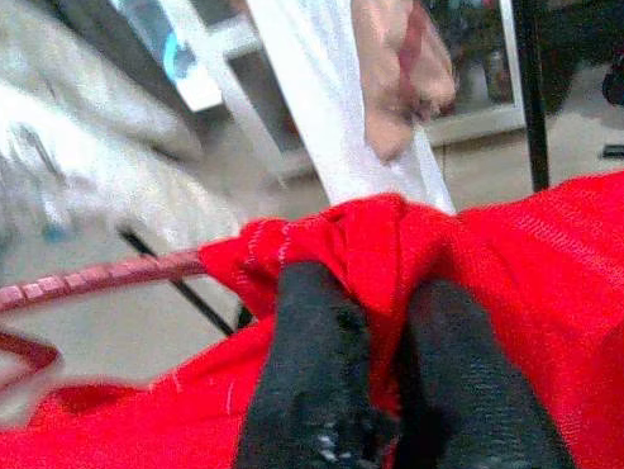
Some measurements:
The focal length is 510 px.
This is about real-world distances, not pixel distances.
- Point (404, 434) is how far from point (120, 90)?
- about 80.0 centimetres
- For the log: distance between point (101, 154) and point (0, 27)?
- about 19.3 centimetres
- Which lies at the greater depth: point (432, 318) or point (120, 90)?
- point (120, 90)
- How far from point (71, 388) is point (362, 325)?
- about 14.7 centimetres
